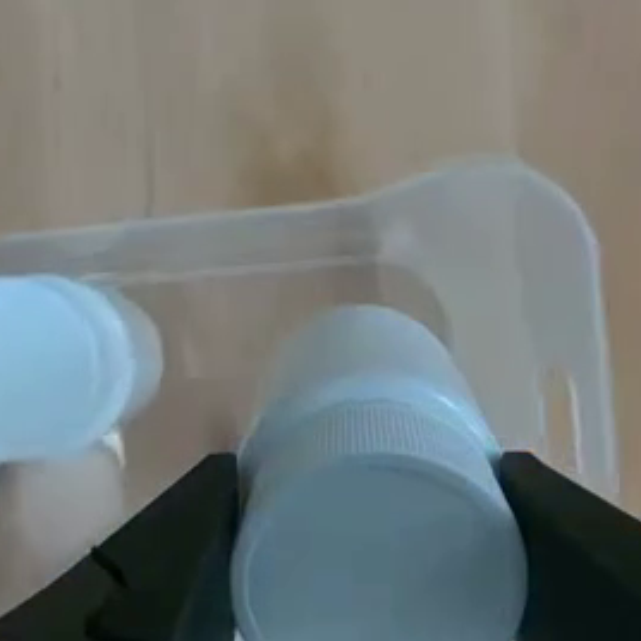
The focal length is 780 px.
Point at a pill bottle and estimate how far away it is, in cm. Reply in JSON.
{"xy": [376, 546], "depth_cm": 8.7}
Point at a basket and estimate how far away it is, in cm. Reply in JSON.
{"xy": [565, 249], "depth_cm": 23.5}
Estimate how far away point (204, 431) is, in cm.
22.8
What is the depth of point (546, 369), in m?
0.235
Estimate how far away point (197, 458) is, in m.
0.229
